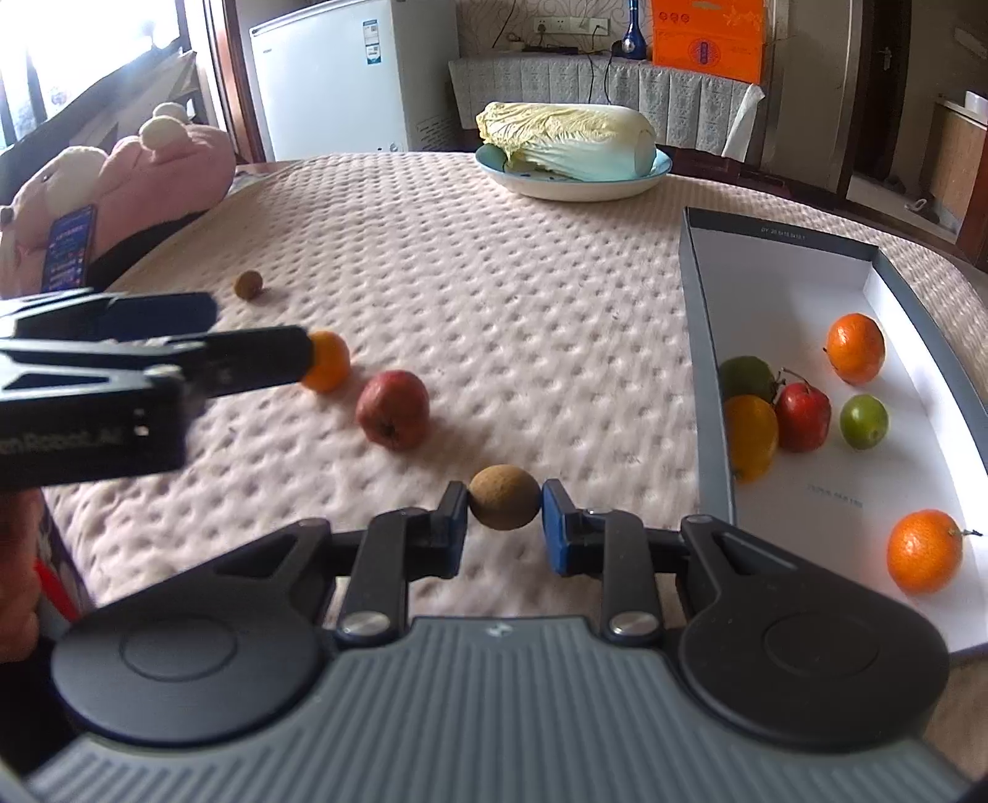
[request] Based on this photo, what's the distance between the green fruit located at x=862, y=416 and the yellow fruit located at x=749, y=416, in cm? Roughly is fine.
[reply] I get 7 cm.
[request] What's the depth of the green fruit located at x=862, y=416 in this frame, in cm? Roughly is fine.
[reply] Roughly 17 cm from the viewpoint.
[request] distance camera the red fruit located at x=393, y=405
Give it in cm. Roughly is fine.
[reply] That's 19 cm.
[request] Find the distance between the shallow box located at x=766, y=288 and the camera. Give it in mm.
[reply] About 284 mm from the camera.
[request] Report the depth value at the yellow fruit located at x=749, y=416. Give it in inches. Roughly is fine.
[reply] Around 7 in.
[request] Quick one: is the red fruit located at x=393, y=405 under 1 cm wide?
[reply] no
